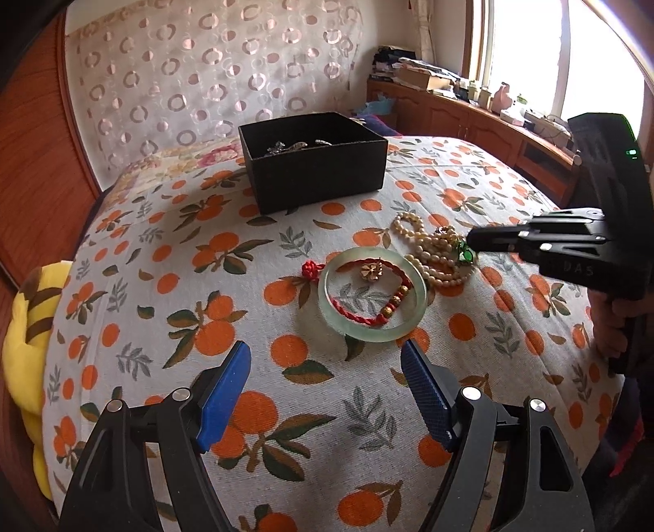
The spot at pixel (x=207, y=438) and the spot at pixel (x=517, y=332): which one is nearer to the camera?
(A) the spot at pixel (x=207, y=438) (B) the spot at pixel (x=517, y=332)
(A) the spot at pixel (x=207, y=438)
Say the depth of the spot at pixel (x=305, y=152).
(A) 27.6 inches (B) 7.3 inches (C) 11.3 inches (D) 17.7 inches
(B) 7.3 inches
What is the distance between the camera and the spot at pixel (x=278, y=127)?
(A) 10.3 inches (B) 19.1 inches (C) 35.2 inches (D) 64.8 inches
(A) 10.3 inches
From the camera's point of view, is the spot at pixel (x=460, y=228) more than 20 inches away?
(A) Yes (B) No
(B) No
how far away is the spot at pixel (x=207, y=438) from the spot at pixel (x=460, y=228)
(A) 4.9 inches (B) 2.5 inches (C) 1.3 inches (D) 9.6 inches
(D) 9.6 inches
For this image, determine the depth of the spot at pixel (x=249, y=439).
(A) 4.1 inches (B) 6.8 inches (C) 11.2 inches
(A) 4.1 inches
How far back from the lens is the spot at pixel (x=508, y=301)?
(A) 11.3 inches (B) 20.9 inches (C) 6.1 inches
(C) 6.1 inches
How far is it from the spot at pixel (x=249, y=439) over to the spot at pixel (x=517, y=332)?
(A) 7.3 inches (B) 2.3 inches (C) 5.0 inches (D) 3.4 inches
(A) 7.3 inches
